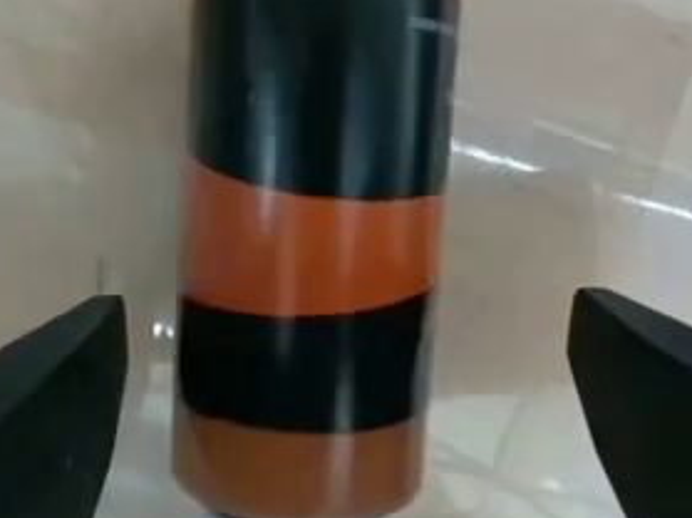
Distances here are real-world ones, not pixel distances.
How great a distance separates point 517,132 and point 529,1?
0.020m

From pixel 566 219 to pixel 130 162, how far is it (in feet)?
0.224

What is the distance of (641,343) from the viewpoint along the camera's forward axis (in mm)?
91

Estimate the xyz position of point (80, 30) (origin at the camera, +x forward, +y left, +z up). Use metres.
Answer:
(0.115, 0.039, 0.034)

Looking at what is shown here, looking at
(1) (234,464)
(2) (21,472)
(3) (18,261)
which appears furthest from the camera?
(3) (18,261)

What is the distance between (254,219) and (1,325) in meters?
0.055

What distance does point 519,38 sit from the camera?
12.4 centimetres

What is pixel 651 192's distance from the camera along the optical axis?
5.13 inches

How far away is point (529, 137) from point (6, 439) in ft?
0.288

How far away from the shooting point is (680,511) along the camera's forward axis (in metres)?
0.087

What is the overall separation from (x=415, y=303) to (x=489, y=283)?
0.035 m

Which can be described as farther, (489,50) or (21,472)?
(489,50)

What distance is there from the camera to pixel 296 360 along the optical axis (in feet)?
0.300

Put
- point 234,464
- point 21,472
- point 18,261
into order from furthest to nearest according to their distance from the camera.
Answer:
point 18,261
point 234,464
point 21,472

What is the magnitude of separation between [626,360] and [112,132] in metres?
0.077

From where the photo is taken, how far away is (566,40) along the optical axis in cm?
12.5

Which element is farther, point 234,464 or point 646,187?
point 646,187

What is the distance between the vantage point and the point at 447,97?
9.8 centimetres

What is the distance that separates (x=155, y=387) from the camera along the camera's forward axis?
12.6 cm

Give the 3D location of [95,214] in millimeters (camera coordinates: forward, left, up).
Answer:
(121, 38, 7)

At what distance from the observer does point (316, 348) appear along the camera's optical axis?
0.091 meters

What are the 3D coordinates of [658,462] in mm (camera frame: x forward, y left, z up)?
(90, -33, -22)
